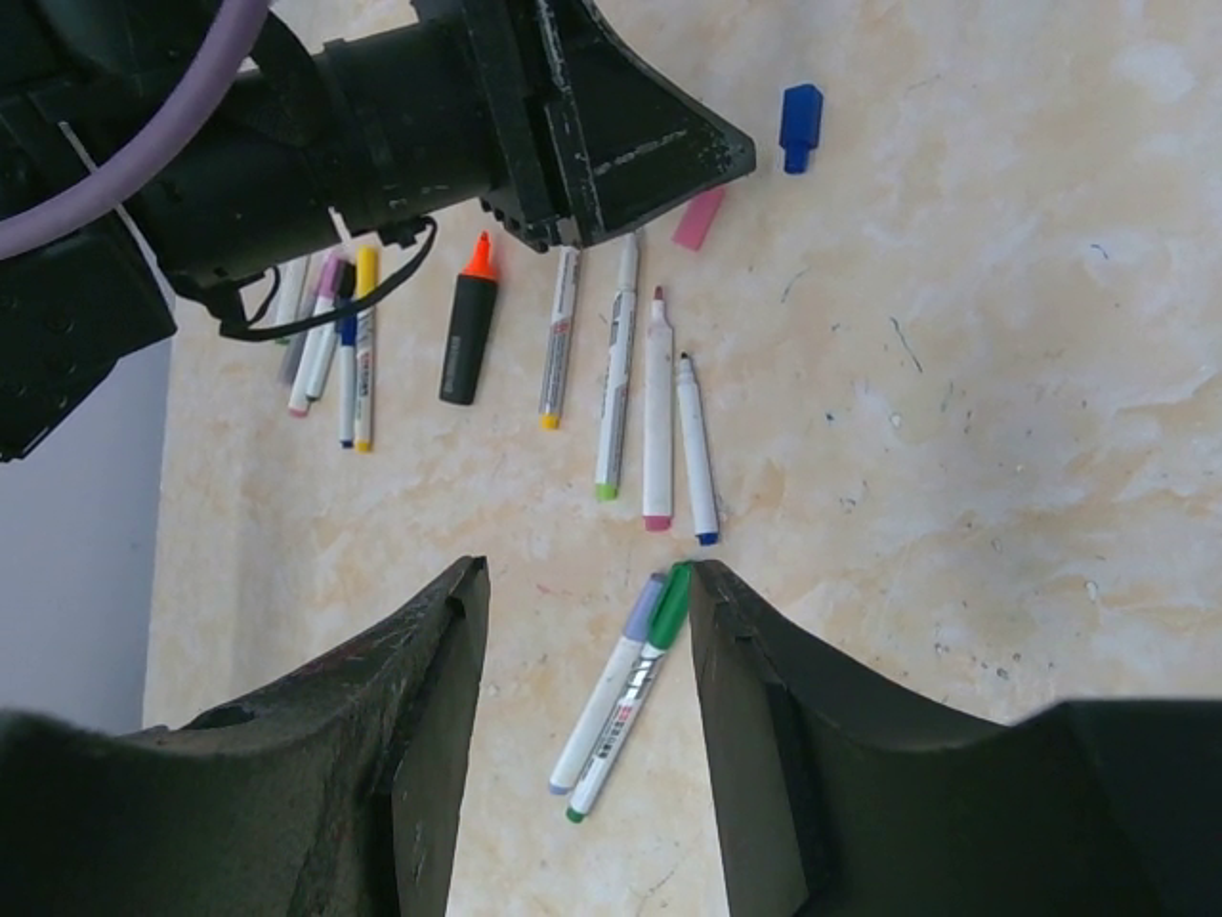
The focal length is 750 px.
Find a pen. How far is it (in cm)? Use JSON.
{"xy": [608, 688], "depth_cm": 34.4}
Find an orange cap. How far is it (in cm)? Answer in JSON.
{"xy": [482, 262], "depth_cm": 42.3}
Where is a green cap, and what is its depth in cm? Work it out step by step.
Location: (673, 606)
Edge pixels: (658, 648), (688, 564)
Span in the image = √((688 − 658)² + (648 − 564)²) = 89 px
True span ≈ 4.0 cm
Depth = focal length × true span / span in the image = 750 × 4.0 / 89 = 33.7 cm
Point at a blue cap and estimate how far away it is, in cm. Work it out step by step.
Location: (804, 100)
Edge pixels: (796, 173), (804, 84)
Span in the image = √((804 − 796)² + (173 − 84)²) = 89 px
True span ≈ 3.5 cm
Depth = focal length × true span / span in the image = 750 × 3.5 / 89 = 29.5 cm
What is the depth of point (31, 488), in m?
0.72
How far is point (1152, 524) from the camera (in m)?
0.22
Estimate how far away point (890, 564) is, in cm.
27.4
